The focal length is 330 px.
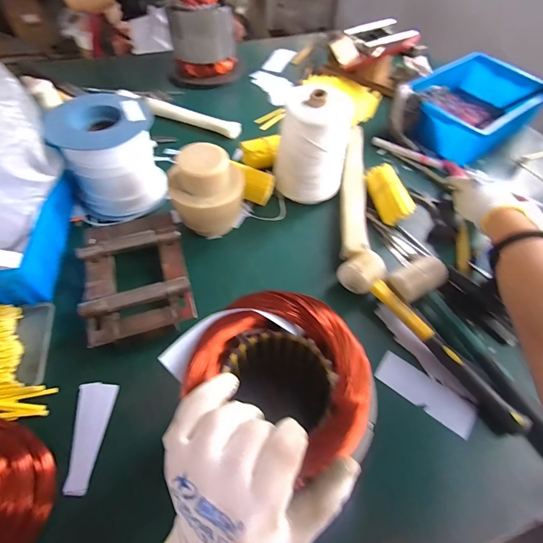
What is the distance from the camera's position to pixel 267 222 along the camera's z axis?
583mm

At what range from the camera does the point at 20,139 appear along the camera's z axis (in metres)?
0.416

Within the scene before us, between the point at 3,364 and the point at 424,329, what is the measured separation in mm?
537

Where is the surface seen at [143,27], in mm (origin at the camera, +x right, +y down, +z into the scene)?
(-396, -757, 1026)

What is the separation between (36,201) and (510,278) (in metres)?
0.594

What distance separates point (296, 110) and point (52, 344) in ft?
1.529

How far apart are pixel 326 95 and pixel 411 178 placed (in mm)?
271

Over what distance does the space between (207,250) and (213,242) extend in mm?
19

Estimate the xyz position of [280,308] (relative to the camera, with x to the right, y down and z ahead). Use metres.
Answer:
(0.007, 0.030, 0.271)

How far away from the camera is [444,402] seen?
0.415m

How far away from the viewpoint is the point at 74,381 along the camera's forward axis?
40.5cm

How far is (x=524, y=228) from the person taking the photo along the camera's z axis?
1.495 ft

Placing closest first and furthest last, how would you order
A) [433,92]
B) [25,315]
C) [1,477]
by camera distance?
[1,477]
[25,315]
[433,92]

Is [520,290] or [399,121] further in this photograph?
[399,121]

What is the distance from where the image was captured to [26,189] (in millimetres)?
426

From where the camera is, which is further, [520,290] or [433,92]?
[433,92]

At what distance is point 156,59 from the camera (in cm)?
101.4

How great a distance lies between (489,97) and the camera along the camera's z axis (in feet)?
2.674

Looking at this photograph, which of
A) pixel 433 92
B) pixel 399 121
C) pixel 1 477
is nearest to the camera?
pixel 1 477

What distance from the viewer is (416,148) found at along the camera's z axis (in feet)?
2.262

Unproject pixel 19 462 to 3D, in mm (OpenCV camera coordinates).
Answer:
(-264, 201, 347)

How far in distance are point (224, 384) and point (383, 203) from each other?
0.454 metres
